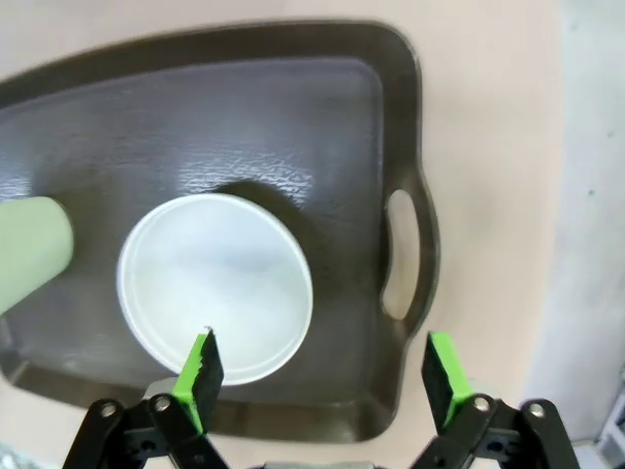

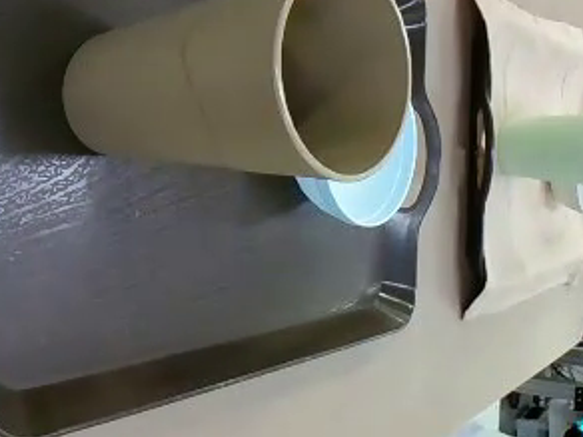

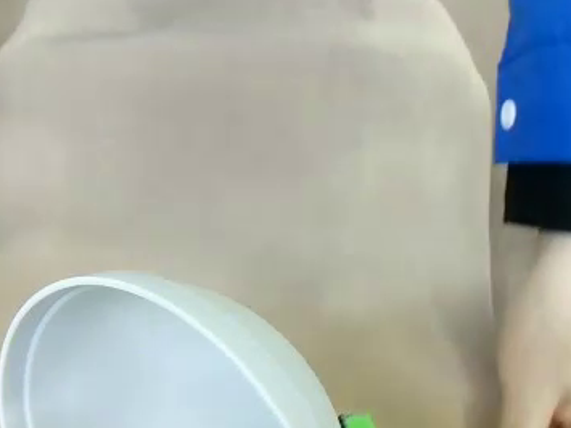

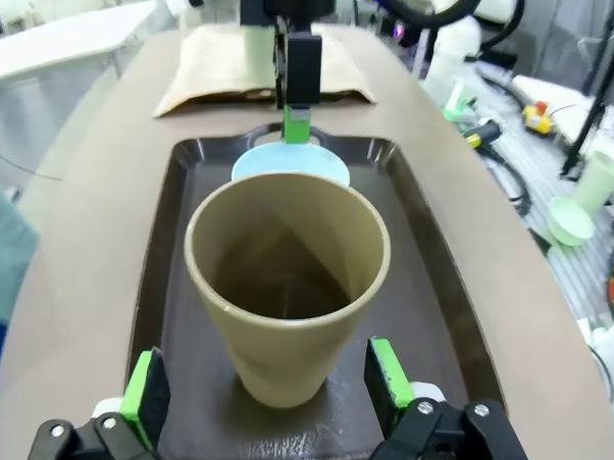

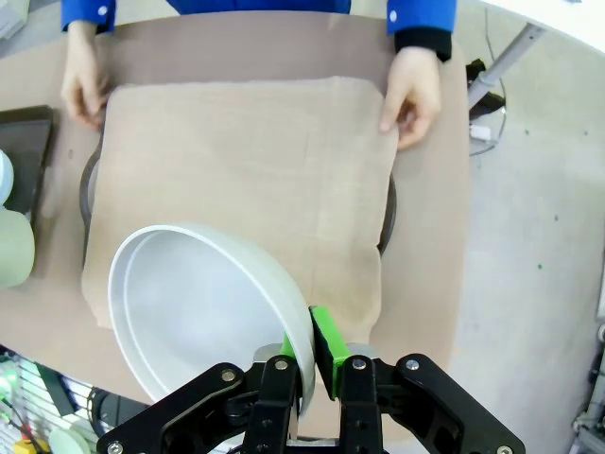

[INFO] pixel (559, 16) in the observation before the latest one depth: 2432 mm
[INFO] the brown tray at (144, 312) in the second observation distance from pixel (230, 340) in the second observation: 76 mm
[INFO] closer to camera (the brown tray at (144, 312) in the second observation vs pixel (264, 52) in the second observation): pixel (264, 52) in the second observation
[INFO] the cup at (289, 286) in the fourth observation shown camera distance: 245 mm
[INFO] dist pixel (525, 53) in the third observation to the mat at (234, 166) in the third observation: 246 mm
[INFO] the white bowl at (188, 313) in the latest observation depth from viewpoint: 190 mm
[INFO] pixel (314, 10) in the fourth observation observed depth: 267 mm
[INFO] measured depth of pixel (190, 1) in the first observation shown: 213 mm
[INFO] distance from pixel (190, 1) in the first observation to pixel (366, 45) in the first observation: 124 mm
